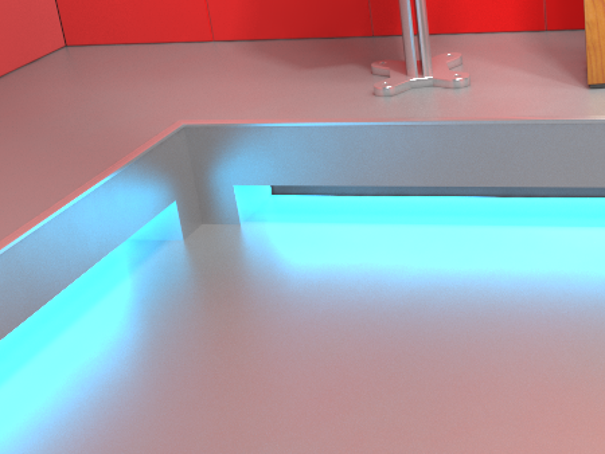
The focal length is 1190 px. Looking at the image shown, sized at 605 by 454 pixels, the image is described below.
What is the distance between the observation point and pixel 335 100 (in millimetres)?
2842

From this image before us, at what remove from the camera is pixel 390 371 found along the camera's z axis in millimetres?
2090

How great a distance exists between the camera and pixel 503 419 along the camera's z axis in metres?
1.89

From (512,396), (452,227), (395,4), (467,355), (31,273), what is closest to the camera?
(512,396)

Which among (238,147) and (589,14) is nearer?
(589,14)

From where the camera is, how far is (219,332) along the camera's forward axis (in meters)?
2.34

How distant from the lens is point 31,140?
9.37ft

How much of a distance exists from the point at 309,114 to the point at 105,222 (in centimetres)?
54

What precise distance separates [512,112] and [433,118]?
0.17m

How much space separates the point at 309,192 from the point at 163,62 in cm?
70

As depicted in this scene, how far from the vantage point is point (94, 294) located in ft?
8.53

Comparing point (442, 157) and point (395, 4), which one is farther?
point (395, 4)

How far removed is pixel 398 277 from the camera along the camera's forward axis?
246 centimetres

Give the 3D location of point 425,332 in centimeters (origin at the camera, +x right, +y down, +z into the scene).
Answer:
(23, 20, 221)

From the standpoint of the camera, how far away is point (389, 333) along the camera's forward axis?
223 centimetres

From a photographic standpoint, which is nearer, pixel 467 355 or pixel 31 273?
pixel 467 355

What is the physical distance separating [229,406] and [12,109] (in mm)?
1382

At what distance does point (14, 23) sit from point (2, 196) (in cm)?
121

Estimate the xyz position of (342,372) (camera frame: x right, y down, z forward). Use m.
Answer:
(0.07, 0.26, 2.11)

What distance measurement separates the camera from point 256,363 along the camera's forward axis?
7.21 ft

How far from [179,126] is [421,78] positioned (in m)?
0.58

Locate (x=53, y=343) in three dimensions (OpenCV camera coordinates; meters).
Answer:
(-0.48, 0.23, 2.40)

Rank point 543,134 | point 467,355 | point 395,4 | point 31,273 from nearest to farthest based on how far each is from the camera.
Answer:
point 467,355
point 31,273
point 543,134
point 395,4
